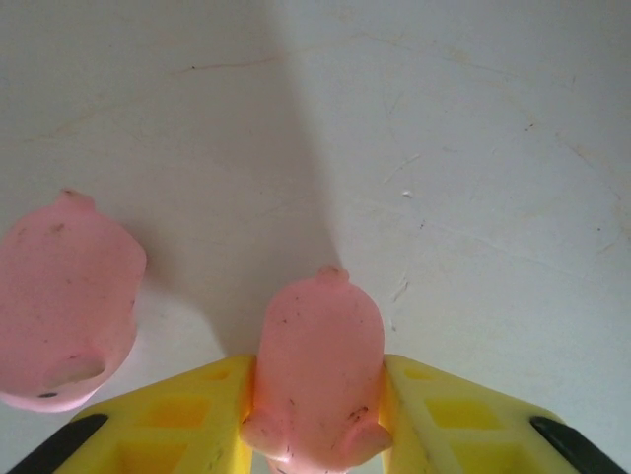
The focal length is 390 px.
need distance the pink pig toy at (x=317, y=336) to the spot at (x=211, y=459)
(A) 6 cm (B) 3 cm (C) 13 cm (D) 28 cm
(B) 3 cm
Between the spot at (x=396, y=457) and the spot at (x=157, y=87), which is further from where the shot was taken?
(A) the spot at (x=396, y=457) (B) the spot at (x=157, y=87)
(B) the spot at (x=157, y=87)
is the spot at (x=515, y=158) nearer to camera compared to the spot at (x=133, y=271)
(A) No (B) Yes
(A) No
